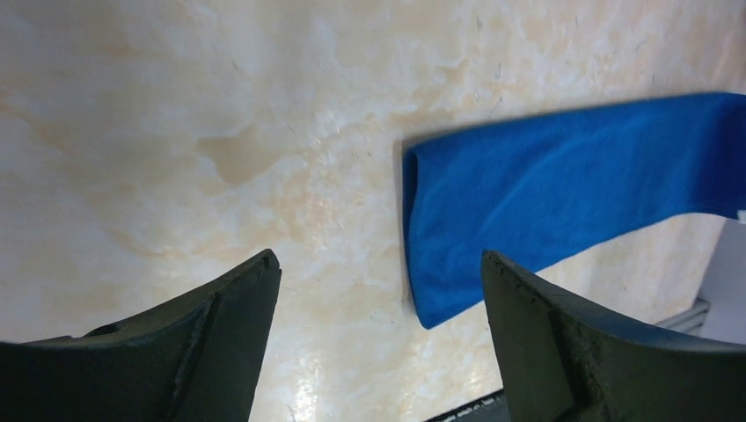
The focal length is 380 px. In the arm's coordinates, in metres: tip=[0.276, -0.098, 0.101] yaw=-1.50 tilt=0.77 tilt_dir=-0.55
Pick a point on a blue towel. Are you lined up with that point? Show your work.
Blue towel: at (530, 188)
Where the gripper would land if lowered vertically: (305, 208)
Gap right in the picture ≈ 0.195 m
Gap up in the picture ≈ -0.007 m, ignoring height (the point only appears above the landing spot because of the viewpoint)
Picture right, in the arm's axes = (cos(yaw), sin(yaw)) = (cos(-1.50), sin(-1.50)) = (0.071, -0.997)
Picture up, in the arm's axes = (-sin(yaw), cos(yaw)) = (0.997, 0.071)
Move = gap right · picture right + gap up · picture up = 0.195 · (0.071, -0.997) + (-0.007) · (0.997, 0.071) = (0.007, -0.195) m
Target = tip + move = (0.276, -0.098) + (0.007, -0.195) = (0.283, -0.293) m
Distance to move = √(0.007² + (-0.195)²) = 0.195 m
Lined up (within 0.02 m)? 0.195 ≥ 0.02, so no
